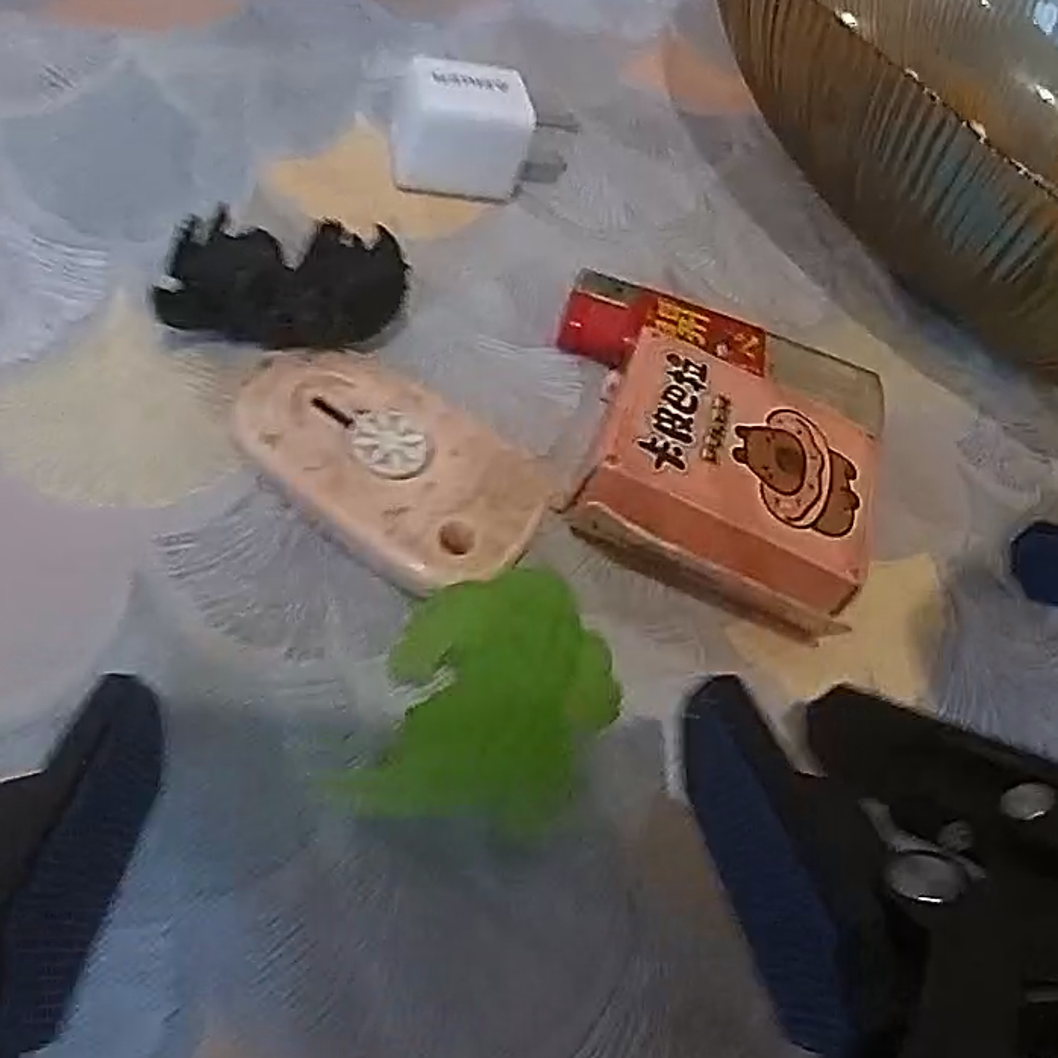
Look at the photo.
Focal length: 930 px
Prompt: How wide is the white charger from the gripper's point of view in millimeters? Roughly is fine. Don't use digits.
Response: thirty-four millimetres

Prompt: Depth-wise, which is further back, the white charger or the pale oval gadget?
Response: the white charger

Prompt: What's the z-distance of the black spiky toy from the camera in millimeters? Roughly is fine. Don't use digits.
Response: one hundred sixty-seven millimetres

